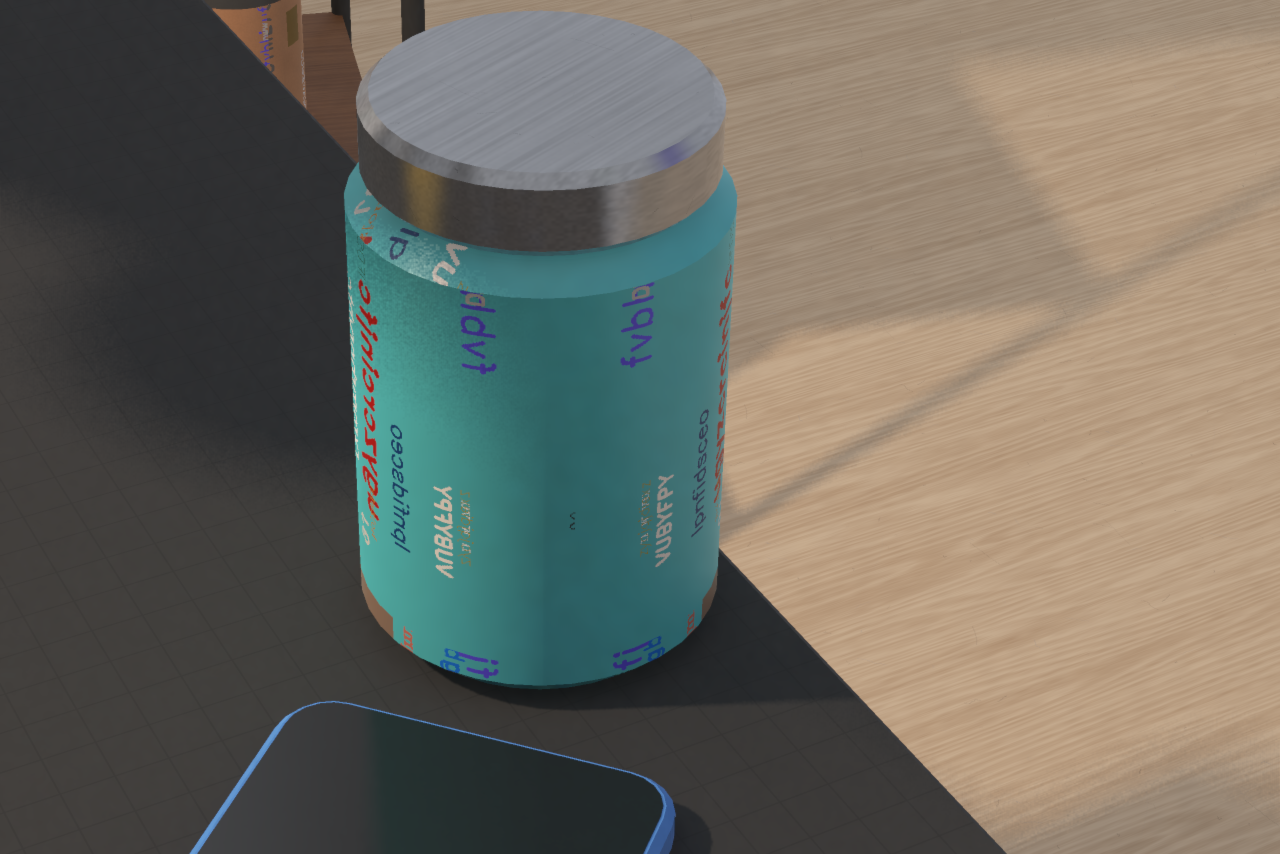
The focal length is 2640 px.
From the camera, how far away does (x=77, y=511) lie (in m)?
0.509

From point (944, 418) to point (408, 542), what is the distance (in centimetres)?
124.5

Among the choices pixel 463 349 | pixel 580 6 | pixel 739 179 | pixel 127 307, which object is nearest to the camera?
pixel 463 349

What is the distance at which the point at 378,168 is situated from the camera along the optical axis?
1.381 ft

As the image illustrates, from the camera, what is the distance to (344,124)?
1.382 meters

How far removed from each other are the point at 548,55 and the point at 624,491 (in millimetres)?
74

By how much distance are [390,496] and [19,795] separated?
80 mm

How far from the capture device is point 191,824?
1.440 ft

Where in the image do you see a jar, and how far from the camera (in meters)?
(539, 344), 0.420 meters

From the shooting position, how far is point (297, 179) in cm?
61.6

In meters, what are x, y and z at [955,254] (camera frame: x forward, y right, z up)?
(1.842, 0.220, 0.120)

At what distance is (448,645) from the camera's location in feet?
1.510

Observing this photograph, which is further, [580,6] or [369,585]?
[580,6]

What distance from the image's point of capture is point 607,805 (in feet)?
1.421

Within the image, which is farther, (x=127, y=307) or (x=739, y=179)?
(x=739, y=179)

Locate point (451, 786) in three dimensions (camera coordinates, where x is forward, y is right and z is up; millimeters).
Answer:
(436, -31, -59)

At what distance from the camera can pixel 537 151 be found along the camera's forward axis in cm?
41.3

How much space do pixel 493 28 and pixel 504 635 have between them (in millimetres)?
104
